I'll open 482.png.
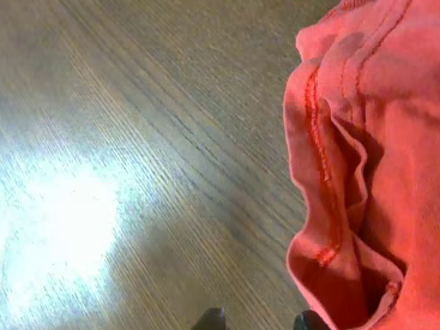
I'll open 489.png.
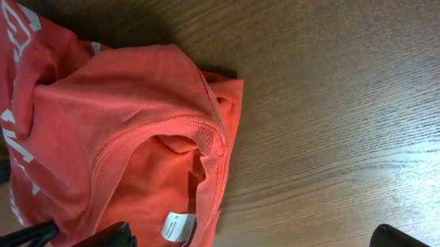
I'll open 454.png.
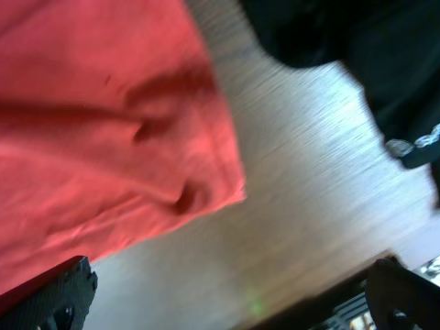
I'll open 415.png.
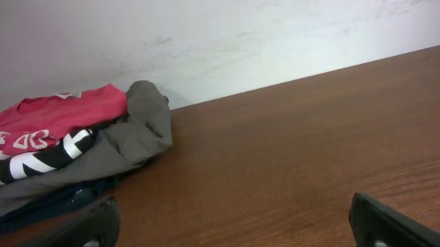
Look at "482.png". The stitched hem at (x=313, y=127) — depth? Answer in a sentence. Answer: From where the picture was taken, the stitched hem at (x=313, y=127) is about 15.0 centimeters away.
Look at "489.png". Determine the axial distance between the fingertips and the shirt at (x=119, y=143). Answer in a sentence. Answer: Ignoring sideways offset, the shirt at (x=119, y=143) is ahead of the fingertips along the gripper's pointing direction by 8.5 centimeters.
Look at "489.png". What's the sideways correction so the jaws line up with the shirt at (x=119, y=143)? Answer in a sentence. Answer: The lateral offset of the shirt at (x=119, y=143) from the gripper fingertips is 9.0 centimeters left.
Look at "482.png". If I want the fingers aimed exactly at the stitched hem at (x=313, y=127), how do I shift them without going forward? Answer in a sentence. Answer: Lining the jaws up with the stitched hem at (x=313, y=127) requires a translation of 2.1 centimeters right and 2.9 centimeters up.
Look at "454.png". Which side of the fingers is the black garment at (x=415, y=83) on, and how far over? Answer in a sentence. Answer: The side offset from the fingertips to the black garment at (x=415, y=83) works out to 12.1 centimeters right.
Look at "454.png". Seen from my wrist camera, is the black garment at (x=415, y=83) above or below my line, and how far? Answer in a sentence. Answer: Seen from the wrist camera, the black garment at (x=415, y=83) sits off the gripper axis vertically, at 3.9 centimeters up.
